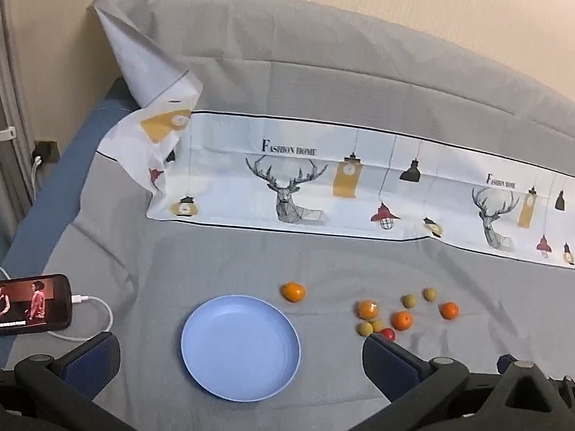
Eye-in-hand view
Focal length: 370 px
The phone has a depth from the camera of 38.9 cm.
Side to side, the width of the empty light-blue plate is about 19.0 cm.
Looking at the deer-print pillow and the empty light-blue plate, what sits nearer the lens is the empty light-blue plate.
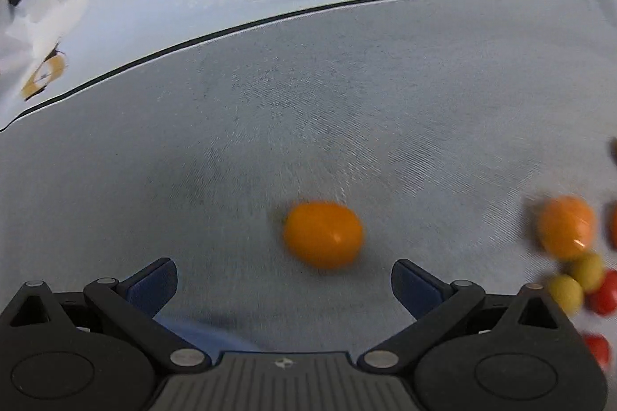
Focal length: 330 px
The small orange kumquat has a depth from the camera of 15.0 cm.
Side to side, the width of the small orange kumquat is about 4.0 cm.
